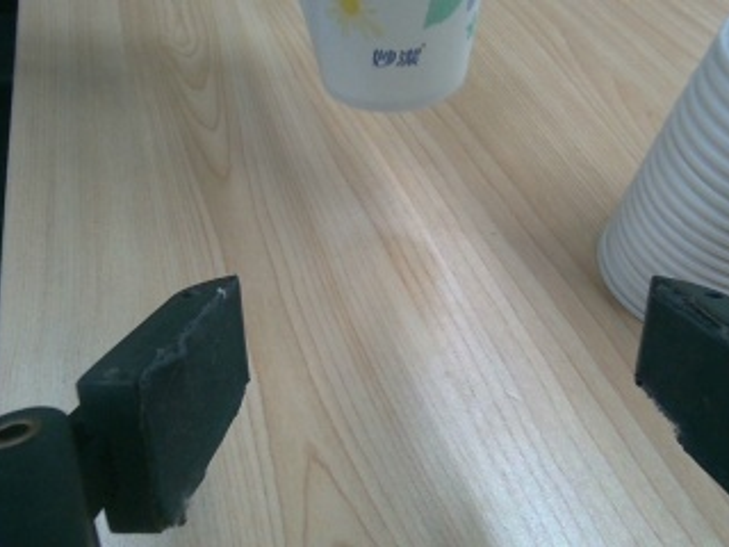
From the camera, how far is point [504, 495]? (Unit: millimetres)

158 mm

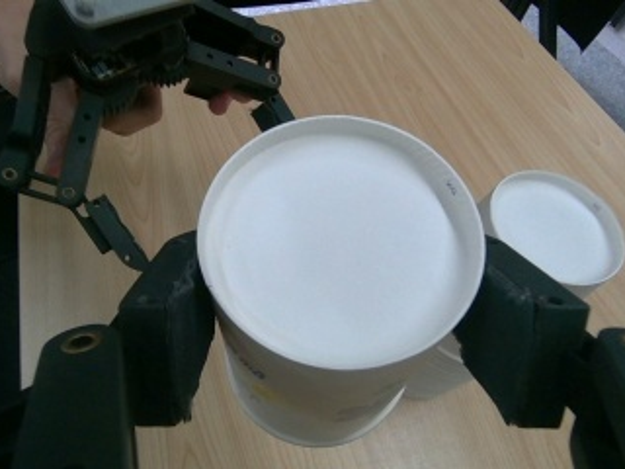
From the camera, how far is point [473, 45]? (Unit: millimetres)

521 mm

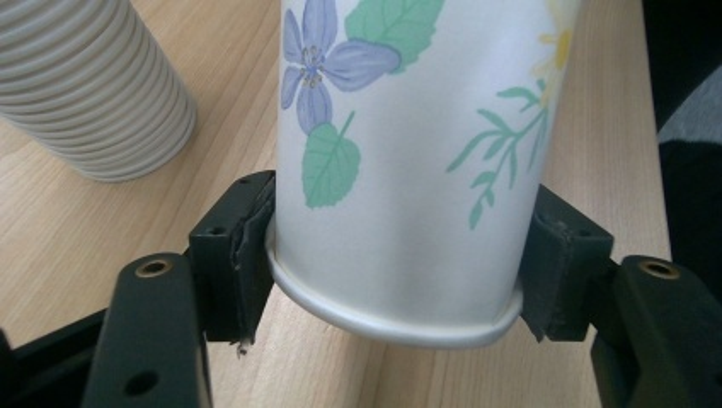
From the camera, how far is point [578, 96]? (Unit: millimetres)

197 mm

